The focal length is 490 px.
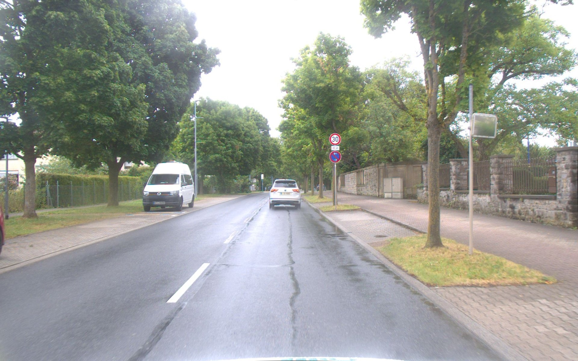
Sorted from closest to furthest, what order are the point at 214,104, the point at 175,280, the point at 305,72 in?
the point at 175,280
the point at 305,72
the point at 214,104

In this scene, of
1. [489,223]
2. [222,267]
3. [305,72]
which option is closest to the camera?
[222,267]

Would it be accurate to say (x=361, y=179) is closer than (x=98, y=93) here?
No

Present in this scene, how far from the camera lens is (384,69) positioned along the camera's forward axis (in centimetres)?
2592

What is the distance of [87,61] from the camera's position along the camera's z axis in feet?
56.3

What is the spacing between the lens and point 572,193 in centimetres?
1260

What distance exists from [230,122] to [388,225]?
3889 cm

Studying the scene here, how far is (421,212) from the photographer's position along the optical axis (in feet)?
61.8

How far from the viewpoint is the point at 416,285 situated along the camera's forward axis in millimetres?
7176

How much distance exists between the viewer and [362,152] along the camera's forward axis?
62194mm

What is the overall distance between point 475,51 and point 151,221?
40.1 ft

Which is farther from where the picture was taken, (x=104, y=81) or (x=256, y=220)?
(x=256, y=220)

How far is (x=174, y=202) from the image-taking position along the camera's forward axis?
24.2 m

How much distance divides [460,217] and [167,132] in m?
17.1

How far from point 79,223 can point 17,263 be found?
8560mm

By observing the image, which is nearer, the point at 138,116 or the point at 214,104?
the point at 138,116

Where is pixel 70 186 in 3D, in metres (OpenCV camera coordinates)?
(-14.33, 0.58, 31.16)

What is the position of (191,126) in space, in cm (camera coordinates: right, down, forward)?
(-1083, -517, 5168)

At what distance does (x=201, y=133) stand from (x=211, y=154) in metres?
2.34

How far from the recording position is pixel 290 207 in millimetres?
28408

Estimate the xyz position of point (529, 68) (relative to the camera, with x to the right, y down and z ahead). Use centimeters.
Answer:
(1248, -552, 2572)

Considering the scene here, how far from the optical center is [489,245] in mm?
10324

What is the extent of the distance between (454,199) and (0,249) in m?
17.5
